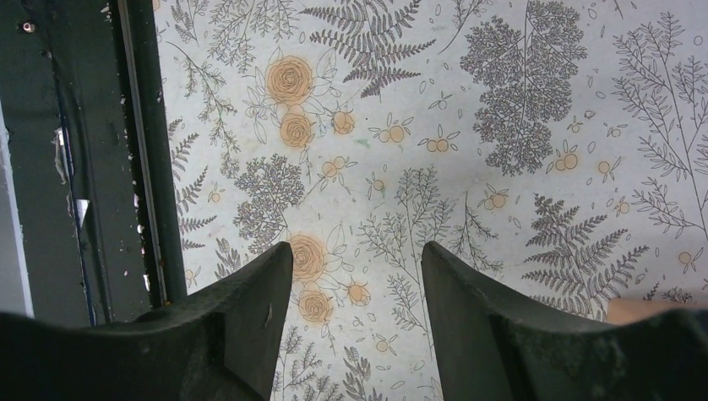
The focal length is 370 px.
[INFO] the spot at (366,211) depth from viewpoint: 30 cm
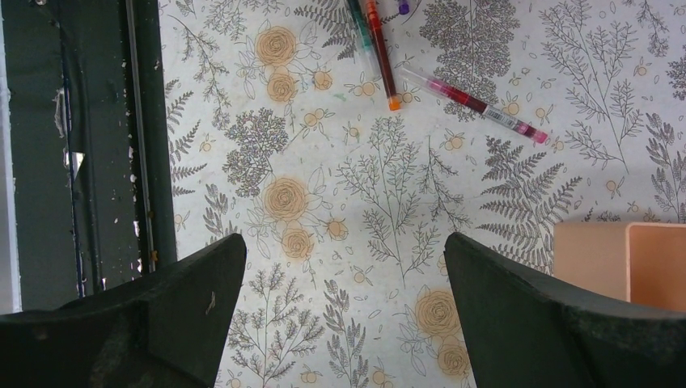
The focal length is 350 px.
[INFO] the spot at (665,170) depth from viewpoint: 30 cm
